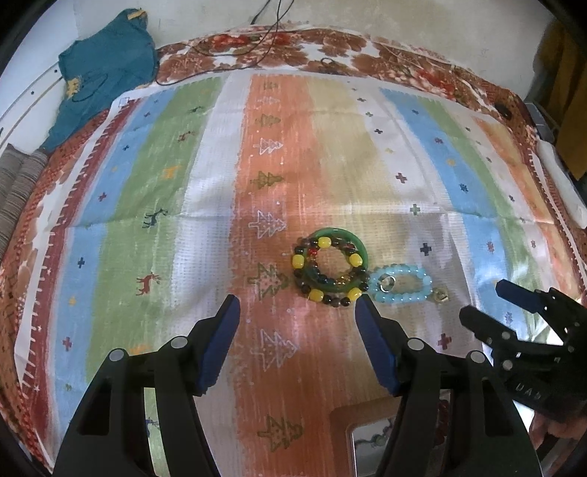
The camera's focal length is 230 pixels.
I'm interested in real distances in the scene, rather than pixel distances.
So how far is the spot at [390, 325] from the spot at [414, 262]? about 18.6 centimetres
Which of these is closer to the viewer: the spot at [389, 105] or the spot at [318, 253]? the spot at [318, 253]
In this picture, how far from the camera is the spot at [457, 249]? about 24.9 centimetres
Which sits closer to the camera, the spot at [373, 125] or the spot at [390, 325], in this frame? the spot at [390, 325]
